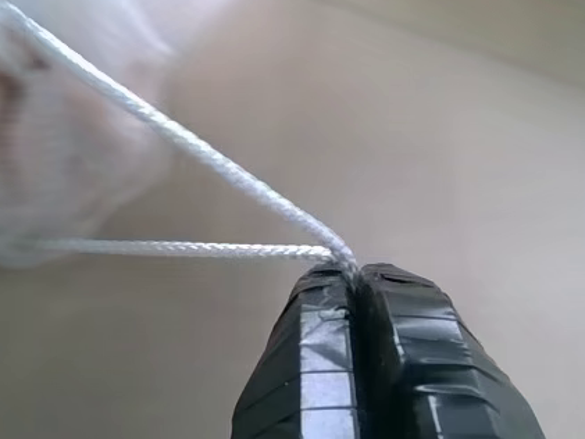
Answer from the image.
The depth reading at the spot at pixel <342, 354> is 7 centimetres.
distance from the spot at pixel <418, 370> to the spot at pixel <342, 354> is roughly 1 centimetre
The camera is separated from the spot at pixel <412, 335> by 7 centimetres.
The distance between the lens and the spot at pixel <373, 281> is 8 centimetres.
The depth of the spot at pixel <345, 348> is 7 centimetres.
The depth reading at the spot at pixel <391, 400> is 6 centimetres.
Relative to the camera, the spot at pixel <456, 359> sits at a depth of 6 centimetres.
